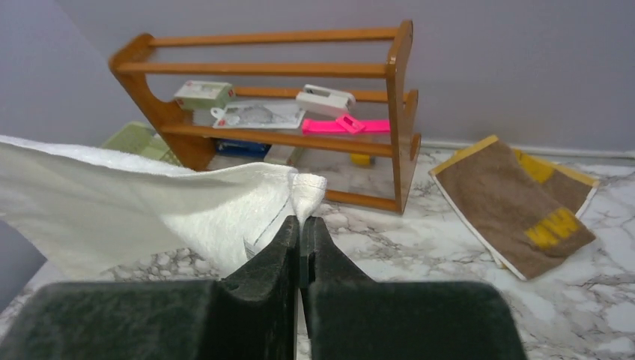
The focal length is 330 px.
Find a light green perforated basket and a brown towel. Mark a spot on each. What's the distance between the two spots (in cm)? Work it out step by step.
Light green perforated basket: pixel (133, 140), depth ~ 85.3 cm
Brown towel: pixel (526, 225), depth ~ 49.4 cm
Difference in the image plane ~ 82.8 cm
Depth difference = 85.3 - 49.4 = 35.9 cm
Distance = sqrt(difference in the image plane**2 + depth difference**2) = sqrt(82.8**2 + 35.9**2) = 90.2 cm
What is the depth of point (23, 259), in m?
0.70
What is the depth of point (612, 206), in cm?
51.1
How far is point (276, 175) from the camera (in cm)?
17.0
